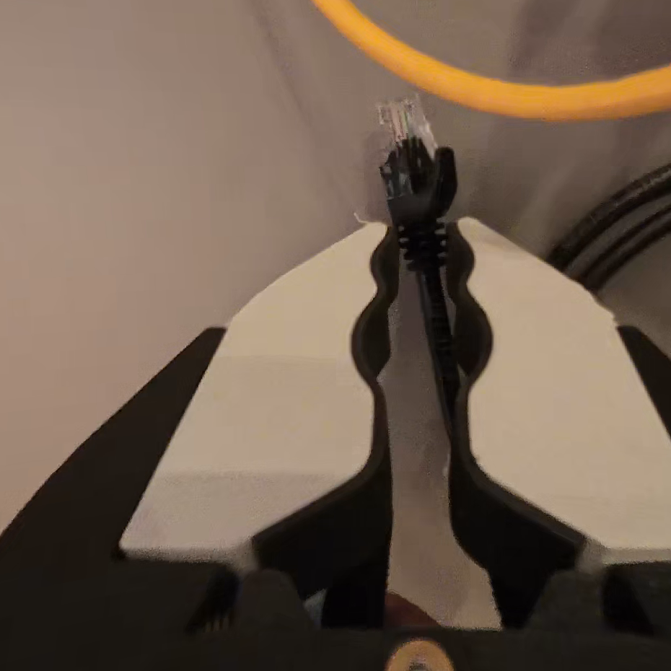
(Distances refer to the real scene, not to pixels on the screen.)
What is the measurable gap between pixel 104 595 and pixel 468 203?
0.113m

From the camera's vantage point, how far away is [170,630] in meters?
0.062

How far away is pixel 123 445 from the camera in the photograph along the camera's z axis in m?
0.082

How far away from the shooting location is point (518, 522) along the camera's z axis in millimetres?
66

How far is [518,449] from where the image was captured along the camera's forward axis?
0.073m

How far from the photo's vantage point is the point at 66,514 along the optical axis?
0.075m

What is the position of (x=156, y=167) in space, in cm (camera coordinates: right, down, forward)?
(-4.1, -4.2, 14.5)

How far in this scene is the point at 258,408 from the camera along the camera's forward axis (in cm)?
8.3

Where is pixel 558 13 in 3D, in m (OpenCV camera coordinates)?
(0.052, -0.075, 0.121)

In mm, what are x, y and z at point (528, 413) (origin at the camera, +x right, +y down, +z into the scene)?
(27, 10, 77)

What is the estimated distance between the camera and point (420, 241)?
12.7cm

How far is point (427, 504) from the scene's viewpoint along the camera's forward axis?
0.621ft

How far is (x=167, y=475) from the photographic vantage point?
0.077 m
